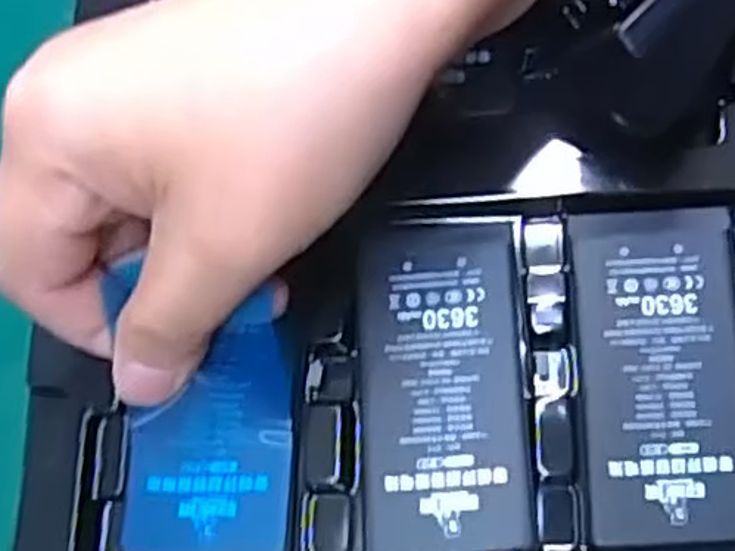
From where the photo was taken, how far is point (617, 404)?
0.25 m

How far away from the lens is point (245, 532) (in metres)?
0.26

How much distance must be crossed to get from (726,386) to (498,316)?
0.06m

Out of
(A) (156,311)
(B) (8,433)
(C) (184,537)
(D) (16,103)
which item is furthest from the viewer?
(B) (8,433)

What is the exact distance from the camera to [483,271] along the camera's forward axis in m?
0.26

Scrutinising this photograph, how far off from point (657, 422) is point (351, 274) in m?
0.09

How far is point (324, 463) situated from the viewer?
25.2 centimetres

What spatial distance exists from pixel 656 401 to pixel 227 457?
113mm

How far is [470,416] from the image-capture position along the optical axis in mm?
253

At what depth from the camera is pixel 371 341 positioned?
26.5 cm

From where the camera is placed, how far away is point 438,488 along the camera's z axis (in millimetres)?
249

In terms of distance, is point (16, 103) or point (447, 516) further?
point (447, 516)

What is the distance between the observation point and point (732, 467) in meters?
0.24

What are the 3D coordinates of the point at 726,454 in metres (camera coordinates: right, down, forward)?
(0.092, 0.046, 0.237)

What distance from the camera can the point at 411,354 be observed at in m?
0.26

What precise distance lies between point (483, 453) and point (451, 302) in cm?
4.1

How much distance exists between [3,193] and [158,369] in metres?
0.06

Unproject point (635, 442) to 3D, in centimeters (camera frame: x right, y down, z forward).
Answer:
(6.9, 4.3, 24.2)

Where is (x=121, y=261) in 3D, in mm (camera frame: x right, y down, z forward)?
(-57, -3, 241)

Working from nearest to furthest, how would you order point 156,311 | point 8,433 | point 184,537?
1. point 156,311
2. point 184,537
3. point 8,433

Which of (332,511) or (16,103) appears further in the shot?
(332,511)

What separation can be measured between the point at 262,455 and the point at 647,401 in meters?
0.10

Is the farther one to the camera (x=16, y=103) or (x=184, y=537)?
(x=184, y=537)
